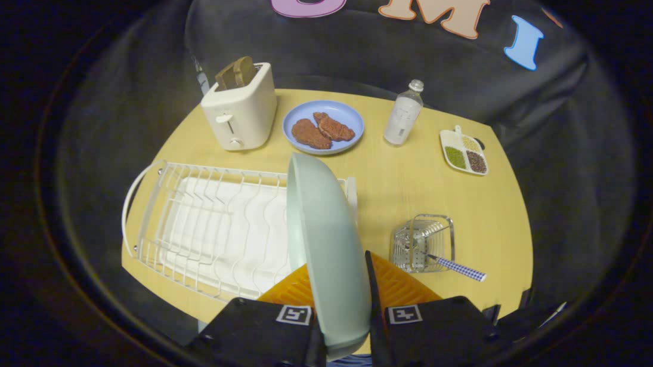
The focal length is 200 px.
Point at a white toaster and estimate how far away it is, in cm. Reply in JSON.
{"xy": [241, 112], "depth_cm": 32.8}
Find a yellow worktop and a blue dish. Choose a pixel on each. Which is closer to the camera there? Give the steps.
Yellow worktop: pixel (474, 207), depth ≈ 41.5 cm
Blue dish: pixel (324, 107), depth ≈ 52.7 cm
Comparison: 41.5 < 52.7
Closer: yellow worktop
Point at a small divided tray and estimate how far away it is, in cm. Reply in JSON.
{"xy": [464, 152], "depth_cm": 49.3}
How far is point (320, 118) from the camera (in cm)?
49.2
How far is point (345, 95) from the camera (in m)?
0.60
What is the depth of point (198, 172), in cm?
37.1
